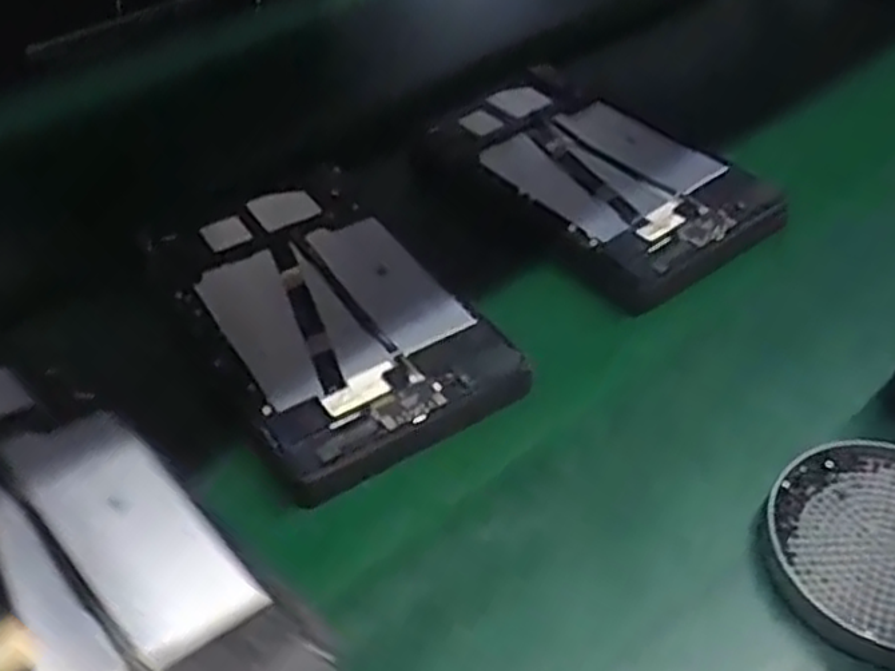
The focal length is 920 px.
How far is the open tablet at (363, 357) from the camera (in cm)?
57.4
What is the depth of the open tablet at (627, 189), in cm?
66.3
